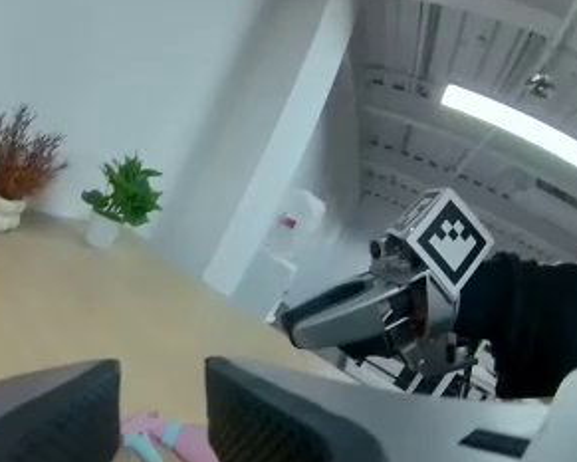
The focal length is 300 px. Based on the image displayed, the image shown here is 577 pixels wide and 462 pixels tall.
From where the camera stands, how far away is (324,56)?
2.570 m

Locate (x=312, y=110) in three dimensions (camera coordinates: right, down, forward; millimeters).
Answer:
(263, -1103, 2772)

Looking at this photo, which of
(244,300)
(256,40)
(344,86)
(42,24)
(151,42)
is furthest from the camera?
(344,86)

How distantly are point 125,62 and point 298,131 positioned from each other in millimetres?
1680

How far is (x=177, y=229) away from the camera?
2197mm

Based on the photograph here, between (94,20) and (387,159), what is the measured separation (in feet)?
25.253

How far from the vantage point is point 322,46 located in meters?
2.465

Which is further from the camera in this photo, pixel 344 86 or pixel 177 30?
pixel 344 86

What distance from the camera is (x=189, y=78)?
5.533 feet

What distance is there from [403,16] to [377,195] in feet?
15.911

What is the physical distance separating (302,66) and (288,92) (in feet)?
0.796

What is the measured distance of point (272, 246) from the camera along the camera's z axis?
3.208m

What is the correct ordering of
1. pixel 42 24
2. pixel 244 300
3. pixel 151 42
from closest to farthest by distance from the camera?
pixel 42 24 → pixel 151 42 → pixel 244 300

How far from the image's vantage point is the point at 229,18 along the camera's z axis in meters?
1.806

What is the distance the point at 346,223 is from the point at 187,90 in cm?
677.9

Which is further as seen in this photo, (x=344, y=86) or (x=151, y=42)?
(x=344, y=86)

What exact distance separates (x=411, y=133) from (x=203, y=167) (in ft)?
19.768

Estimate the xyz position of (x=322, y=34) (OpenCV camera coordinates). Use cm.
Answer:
(38.5, -161.7, 235.8)

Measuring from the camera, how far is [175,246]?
220.3cm

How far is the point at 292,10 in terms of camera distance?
2301mm

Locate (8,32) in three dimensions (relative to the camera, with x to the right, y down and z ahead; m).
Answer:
(-0.962, -0.770, 0.641)

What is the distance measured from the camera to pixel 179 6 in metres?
1.384

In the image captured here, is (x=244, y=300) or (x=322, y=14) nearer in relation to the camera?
(x=322, y=14)
